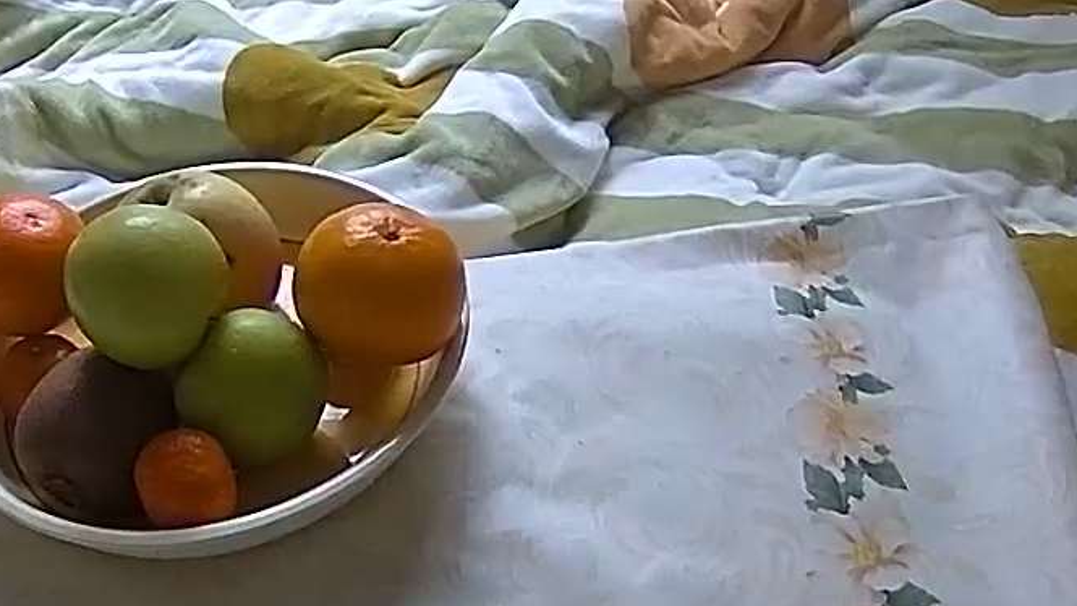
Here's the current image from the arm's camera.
In an unmirrored copy of the camera image, which side of the green apple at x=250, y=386 would the brown kiwi appear on: right or left?
[A] left
[B] right
[A] left
Which way would a fan aimed from the brown kiwi at the green apple push the air, right or left as seen by the camera?
[A] right
[B] left
[A] right
To centre the white bowl at x=295, y=495 by trimming the frame, which side should I trim, right or left?
[A] right
[B] left
[A] right
